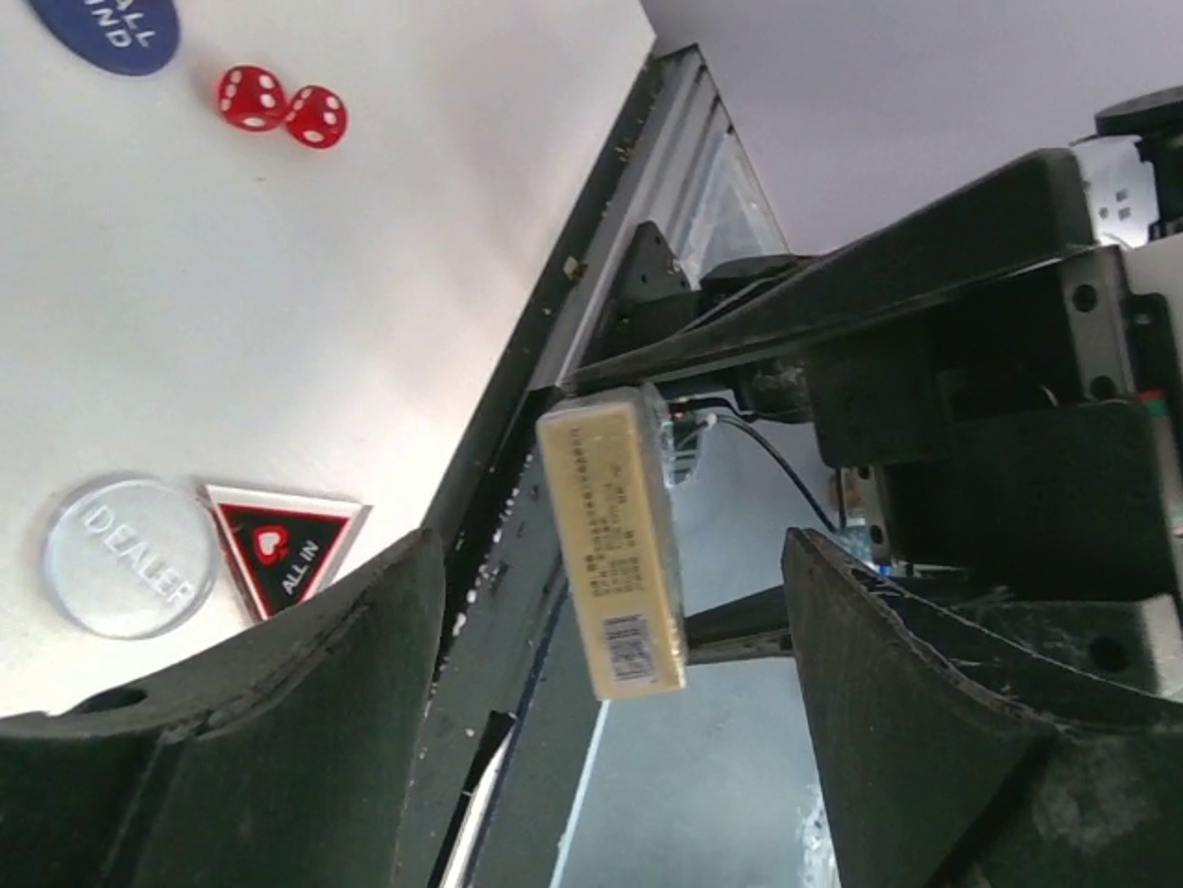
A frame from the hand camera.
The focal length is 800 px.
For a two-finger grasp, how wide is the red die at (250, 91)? Probably around 2.4 centimetres.
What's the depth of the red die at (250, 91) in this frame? Its depth is about 28.7 centimetres.
